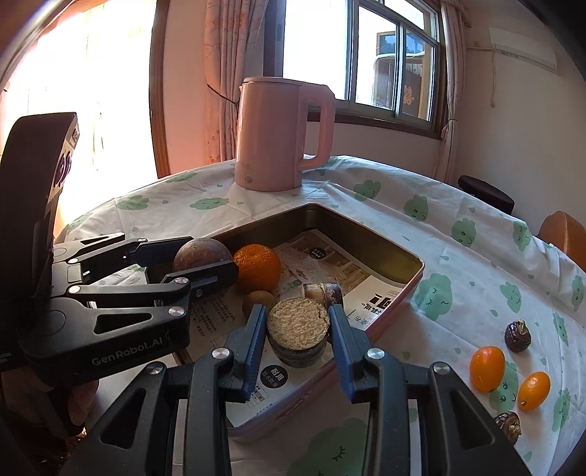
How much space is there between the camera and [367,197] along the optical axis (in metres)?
0.365

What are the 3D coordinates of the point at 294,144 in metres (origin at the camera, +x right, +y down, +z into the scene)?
(-0.002, -0.193, 0.371)

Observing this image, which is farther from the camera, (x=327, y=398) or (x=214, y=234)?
(x=214, y=234)

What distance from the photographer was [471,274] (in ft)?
0.750

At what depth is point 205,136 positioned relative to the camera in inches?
34.24

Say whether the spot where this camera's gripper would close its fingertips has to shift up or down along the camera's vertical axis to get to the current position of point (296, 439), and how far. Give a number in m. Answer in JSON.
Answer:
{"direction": "down", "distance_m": 0.077}

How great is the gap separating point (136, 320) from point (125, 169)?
110.9cm

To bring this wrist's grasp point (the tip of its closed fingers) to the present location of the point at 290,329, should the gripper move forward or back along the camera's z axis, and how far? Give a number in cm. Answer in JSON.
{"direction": "back", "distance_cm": 2.0}

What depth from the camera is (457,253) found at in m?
0.263

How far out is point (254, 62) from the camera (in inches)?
29.36

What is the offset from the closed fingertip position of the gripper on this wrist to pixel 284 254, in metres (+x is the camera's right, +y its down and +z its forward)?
(-0.013, -0.034, 0.120)

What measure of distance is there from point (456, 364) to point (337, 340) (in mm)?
138

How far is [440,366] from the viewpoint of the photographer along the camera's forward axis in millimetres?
62

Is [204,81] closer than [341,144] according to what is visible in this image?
Yes

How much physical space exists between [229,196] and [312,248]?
0.206m

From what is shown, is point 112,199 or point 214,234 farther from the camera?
point 112,199

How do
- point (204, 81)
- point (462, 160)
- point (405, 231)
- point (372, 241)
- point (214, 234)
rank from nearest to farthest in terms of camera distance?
point (372, 241)
point (214, 234)
point (405, 231)
point (204, 81)
point (462, 160)

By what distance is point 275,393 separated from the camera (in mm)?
127

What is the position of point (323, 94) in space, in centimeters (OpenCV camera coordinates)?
(4.6, -26.5, 30.8)

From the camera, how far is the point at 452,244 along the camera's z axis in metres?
0.283

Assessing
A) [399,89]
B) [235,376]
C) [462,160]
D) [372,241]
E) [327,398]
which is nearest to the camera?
[235,376]

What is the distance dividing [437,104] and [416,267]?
2.322 metres

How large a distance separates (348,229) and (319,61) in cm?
133.9

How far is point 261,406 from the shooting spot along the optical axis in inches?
4.65

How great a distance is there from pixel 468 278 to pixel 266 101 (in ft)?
1.326

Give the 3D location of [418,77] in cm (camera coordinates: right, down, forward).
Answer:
(110.7, -157.7, 133.0)

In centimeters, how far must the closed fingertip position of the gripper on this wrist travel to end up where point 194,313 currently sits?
10.1
